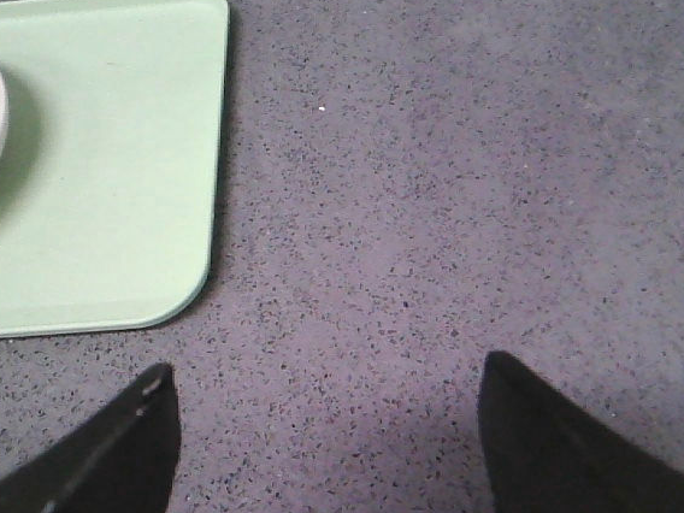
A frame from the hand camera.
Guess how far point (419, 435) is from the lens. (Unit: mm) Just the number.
265
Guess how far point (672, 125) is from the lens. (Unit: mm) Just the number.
345
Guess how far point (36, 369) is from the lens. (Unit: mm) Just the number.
293
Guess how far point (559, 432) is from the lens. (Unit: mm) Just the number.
85
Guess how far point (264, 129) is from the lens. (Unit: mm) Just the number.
366
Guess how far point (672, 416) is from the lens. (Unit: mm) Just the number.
263
